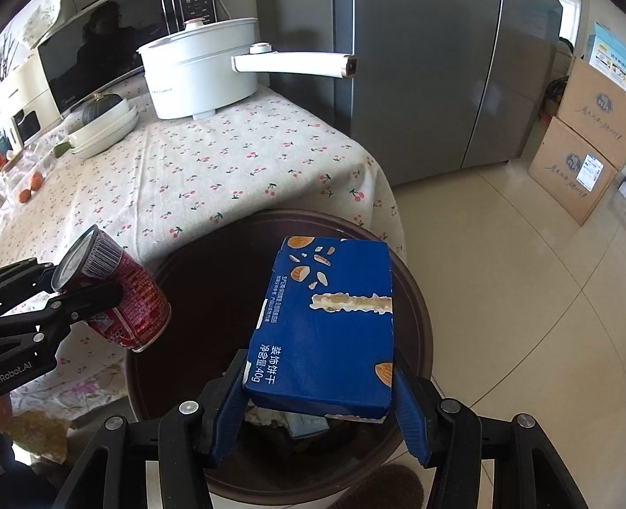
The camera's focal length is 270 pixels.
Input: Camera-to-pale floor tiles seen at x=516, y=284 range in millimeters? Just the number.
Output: 526
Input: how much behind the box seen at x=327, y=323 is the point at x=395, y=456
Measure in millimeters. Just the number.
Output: 227
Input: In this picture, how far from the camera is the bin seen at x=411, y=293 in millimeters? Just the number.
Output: 210
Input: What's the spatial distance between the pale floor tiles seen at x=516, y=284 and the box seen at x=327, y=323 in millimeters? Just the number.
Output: 645
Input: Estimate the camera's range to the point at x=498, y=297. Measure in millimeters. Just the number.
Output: 507
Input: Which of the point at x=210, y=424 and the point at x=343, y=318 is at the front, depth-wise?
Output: point at x=210, y=424
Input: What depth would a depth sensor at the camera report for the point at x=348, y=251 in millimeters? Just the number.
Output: 142
